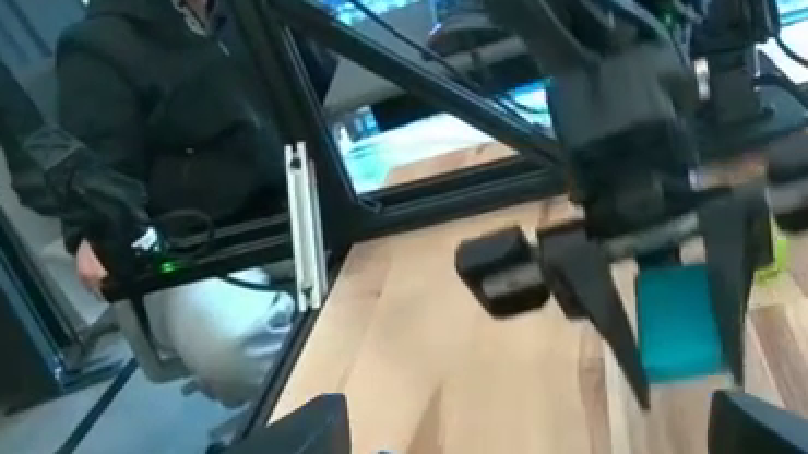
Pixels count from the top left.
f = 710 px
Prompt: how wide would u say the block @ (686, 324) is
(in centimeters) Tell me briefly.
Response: The physical width of the block @ (686, 324) comes out to 3.3 cm.

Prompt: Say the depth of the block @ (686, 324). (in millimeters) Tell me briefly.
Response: In camera coordinates, the block @ (686, 324) has a depth of 306 mm.

